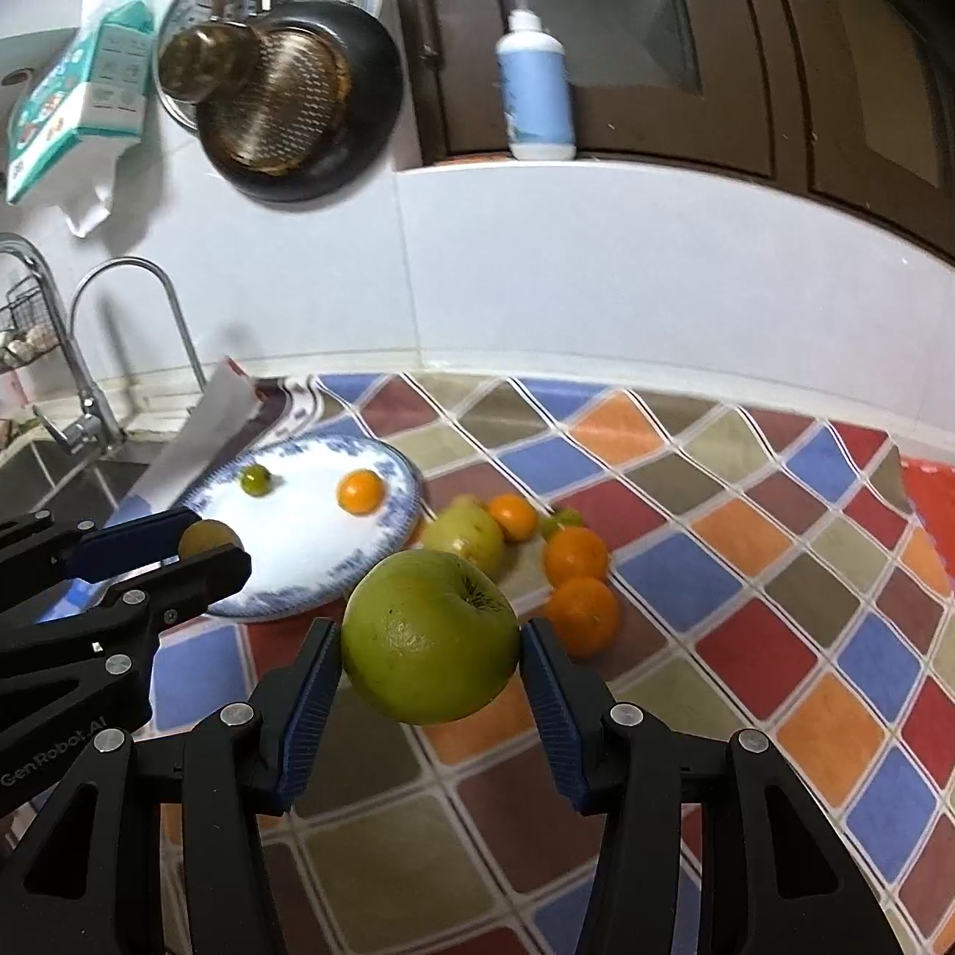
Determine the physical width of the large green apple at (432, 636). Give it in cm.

I'd estimate 5 centimeters.

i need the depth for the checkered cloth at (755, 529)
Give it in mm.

Roughly 284 millimeters.

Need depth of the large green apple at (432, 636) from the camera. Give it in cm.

It's roughly 10 centimeters from the lens.

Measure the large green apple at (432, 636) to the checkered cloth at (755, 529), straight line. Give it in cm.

Best guess: 31 centimeters.

